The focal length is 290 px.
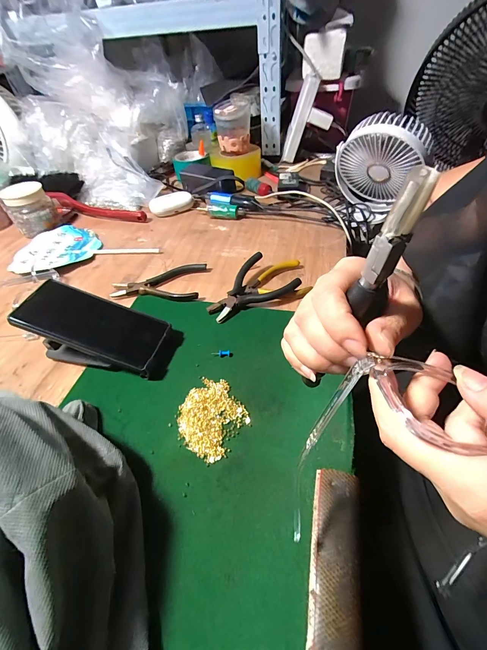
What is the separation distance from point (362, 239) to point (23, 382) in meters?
0.578

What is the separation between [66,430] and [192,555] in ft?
0.483

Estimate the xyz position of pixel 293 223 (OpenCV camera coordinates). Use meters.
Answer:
(0.096, -0.194, 0.563)

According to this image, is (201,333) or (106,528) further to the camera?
(201,333)

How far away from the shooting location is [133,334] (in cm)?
35.4

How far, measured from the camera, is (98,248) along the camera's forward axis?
54.4 centimetres

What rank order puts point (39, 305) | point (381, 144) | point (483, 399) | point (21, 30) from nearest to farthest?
point (483, 399) → point (39, 305) → point (381, 144) → point (21, 30)

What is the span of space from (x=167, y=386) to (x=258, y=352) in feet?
0.375

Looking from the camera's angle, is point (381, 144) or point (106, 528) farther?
point (381, 144)

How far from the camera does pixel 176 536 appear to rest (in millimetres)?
242

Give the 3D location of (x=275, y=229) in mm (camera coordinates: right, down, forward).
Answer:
(61, -181, 558)

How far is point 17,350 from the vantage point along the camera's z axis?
0.389 metres

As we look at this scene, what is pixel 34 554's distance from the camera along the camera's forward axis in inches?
6.46

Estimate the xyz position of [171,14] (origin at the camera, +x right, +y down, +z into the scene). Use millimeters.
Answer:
(-149, -641, 610)

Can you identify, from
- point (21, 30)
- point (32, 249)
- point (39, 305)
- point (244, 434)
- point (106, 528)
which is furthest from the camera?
point (21, 30)

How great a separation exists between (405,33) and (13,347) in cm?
122.9

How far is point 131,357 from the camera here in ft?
1.104

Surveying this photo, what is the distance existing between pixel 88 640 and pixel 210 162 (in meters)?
0.753

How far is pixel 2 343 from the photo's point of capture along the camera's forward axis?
39.7cm

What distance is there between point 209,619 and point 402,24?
1.297 meters

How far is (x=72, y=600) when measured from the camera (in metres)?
0.190

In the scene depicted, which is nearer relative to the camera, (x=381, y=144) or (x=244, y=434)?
(x=244, y=434)

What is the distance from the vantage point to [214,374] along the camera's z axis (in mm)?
342
